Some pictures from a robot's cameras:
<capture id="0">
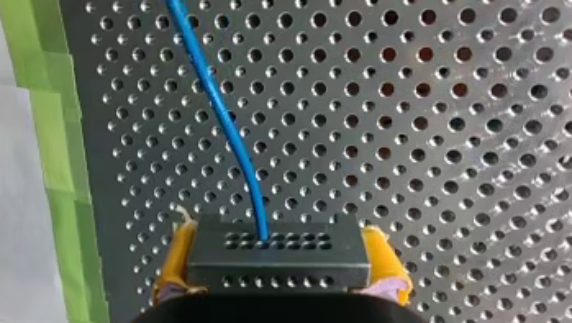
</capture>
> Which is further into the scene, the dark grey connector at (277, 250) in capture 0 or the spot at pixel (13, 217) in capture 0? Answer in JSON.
{"answer": "spot at pixel (13, 217) in capture 0"}
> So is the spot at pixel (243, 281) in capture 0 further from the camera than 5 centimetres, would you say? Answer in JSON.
{"answer": true}
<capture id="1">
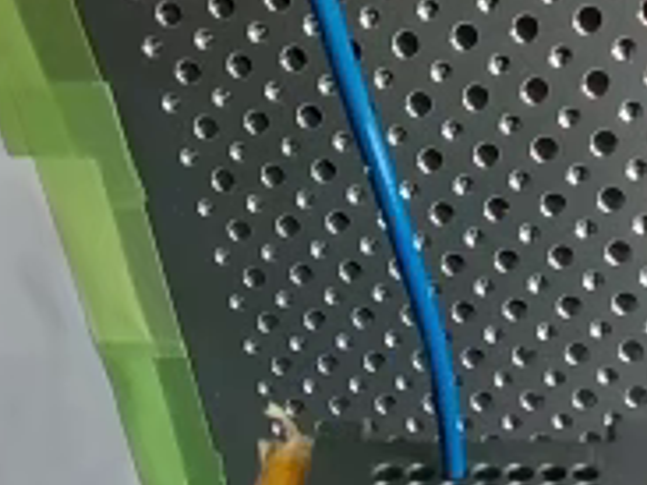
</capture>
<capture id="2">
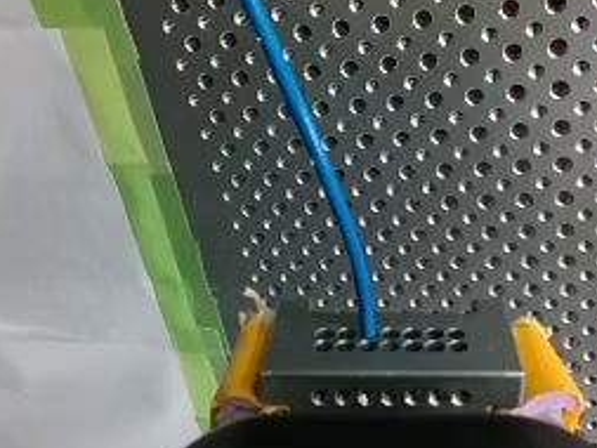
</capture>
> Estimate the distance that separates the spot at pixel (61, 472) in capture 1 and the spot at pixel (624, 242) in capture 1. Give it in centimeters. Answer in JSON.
{"answer_cm": 29.0}
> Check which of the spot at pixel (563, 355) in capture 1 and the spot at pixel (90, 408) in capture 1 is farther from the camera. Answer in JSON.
{"answer": "spot at pixel (90, 408) in capture 1"}
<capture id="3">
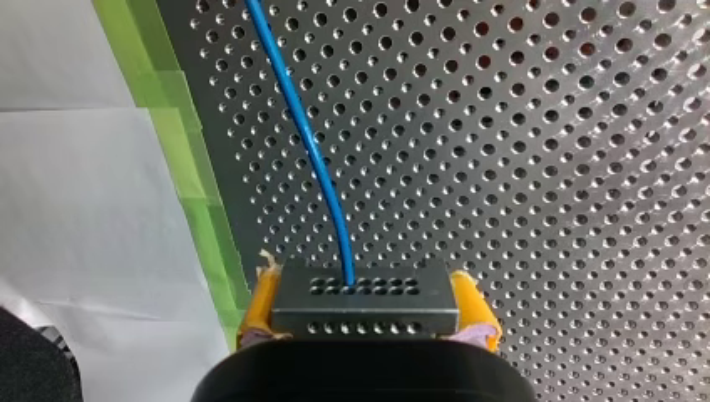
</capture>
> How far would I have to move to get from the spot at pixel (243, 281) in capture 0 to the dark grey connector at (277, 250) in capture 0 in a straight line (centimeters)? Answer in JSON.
{"answer_cm": 1.1}
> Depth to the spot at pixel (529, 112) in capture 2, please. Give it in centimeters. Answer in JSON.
{"answer_cm": 33.8}
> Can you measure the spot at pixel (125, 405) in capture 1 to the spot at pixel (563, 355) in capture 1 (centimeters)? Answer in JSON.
{"answer_cm": 19.5}
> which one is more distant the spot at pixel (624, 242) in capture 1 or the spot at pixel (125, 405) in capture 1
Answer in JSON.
{"answer": "spot at pixel (125, 405) in capture 1"}
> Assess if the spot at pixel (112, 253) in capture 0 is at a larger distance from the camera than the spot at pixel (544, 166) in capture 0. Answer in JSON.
{"answer": true}
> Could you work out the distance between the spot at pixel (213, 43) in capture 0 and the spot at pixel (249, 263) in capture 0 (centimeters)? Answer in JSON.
{"answer_cm": 22.1}
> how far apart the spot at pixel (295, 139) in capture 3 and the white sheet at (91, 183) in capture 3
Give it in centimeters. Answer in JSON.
{"answer_cm": 21.4}
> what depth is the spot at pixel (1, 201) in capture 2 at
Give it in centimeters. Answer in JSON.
{"answer_cm": 50.1}
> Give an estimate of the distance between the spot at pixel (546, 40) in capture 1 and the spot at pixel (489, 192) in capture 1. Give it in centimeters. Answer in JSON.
{"answer_cm": 5.7}
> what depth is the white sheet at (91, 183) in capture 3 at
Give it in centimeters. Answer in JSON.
{"answer_cm": 46.2}
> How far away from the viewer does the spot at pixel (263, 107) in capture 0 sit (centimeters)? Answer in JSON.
{"answer_cm": 31.8}
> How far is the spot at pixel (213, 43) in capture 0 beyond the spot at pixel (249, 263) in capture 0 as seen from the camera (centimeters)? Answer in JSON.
{"answer_cm": 19.4}
